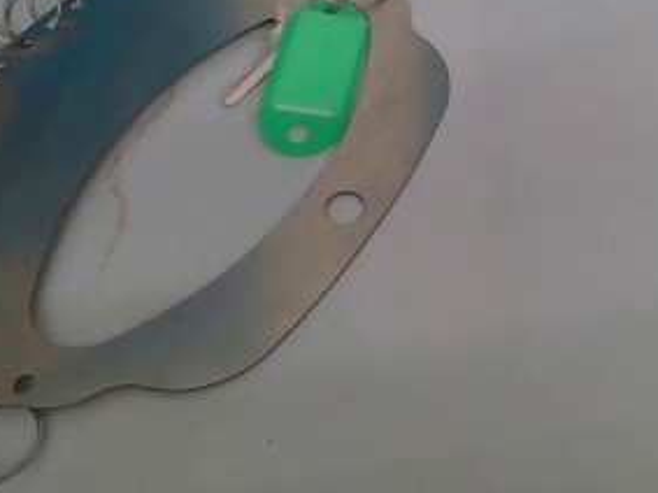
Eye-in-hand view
The real-world width of the green tag @ [308, 105] is close to 0.023 m.
Looking through the camera, the green tag @ [308, 105] is about 0.220 m away.
